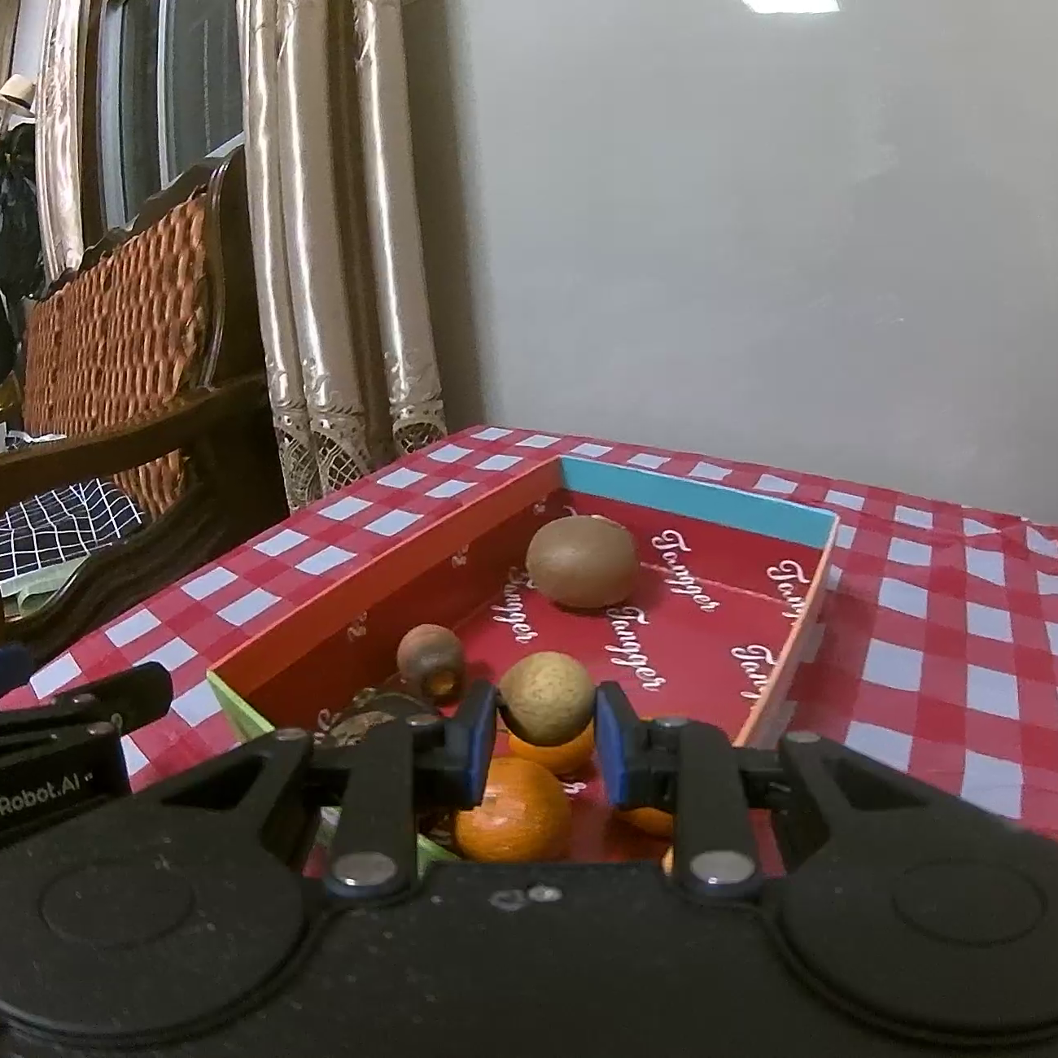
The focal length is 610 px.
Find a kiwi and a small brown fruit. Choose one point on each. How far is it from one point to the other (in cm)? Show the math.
Kiwi: pixel (582, 565), depth ≈ 29.5 cm
Small brown fruit: pixel (431, 658), depth ≈ 24.4 cm
Offset in the image plane ≈ 7.4 cm
Depth offset = 29.5 − 24.4 = 5.1 cm
Total distance = √(offset in the image plane² + depth offset²) = √(7.4² + 5.1²) = 9.0 cm
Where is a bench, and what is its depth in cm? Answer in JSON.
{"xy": [128, 346], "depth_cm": 78.1}
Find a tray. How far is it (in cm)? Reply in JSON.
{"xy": [696, 492], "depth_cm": 31.6}
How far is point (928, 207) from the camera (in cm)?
35.0
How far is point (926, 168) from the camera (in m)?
0.34
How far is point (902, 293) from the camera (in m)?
0.40
